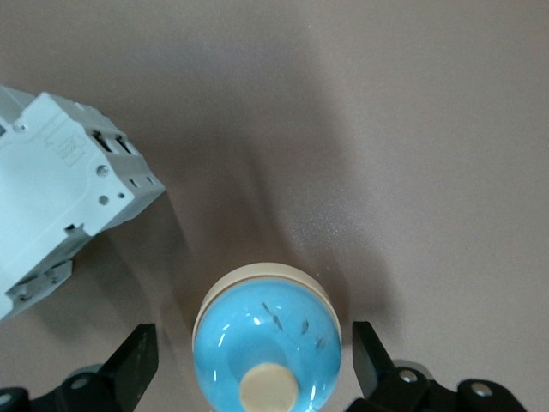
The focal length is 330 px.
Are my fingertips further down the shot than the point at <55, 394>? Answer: No.
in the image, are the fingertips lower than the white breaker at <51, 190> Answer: Yes.
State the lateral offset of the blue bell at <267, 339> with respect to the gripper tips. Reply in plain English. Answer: Should be 0.7 cm right.
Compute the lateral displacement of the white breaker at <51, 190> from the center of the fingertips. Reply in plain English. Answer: 6.2 cm left to line up with the white breaker at <51, 190>.
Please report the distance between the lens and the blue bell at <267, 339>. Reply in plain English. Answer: The blue bell at <267, 339> sits about 11.4 cm away.
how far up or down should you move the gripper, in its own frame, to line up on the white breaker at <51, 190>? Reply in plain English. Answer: It's 7.2 cm up.
